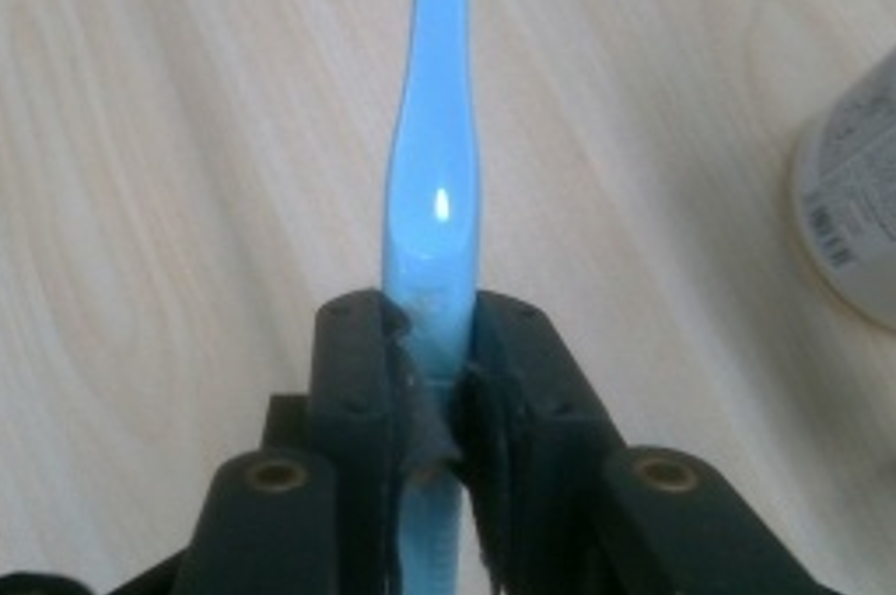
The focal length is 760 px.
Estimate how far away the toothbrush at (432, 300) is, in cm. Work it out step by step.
Physical size ≈ 1.0 cm
Opposite edges: (391, 300), (475, 302)
Size in pixels = √((475 - 391)² + (302 - 300)²) = 84 px
Distance from the camera = focal length · physical size / size in pixels = 760 · 1.0 / 84 = 9.0 cm
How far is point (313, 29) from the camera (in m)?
0.205
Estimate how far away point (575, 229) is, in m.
0.194
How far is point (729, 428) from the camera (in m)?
0.183
